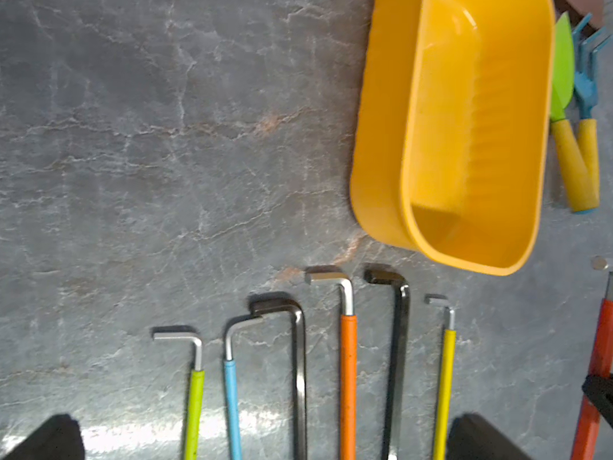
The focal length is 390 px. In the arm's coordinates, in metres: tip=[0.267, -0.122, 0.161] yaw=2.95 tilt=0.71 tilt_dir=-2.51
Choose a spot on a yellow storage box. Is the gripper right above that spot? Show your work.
Yellow storage box: pixel (446, 186)
Going straight down, the gripper lands at: (128, 317)
Error right in the picture ~ 0.279 m
Error up in the picture ~ 0.085 m
Picture right, in the arm's axes = (cos(yaw), sin(yaw)) = (cos(2.95), sin(2.95)) = (-0.982, 0.190)
Picture up, in the arm's axes = (-sin(yaw), cos(yaw)) = (-0.190, -0.982)
Move = error right * picture right + error up * picture up = 0.279 * (-0.982, 0.190) + 0.085 * (-0.190, -0.982) = (-0.290, -0.030) m
Target = tip + move = (0.267, -0.122) + (-0.290, -0.030) = (-0.023, -0.152) m
Distance to move = sqrt((-0.290)**2 + (-0.030)**2) = 0.292 m
Lined up (within 0.02 m)? 0.292 >= 0.02, so no
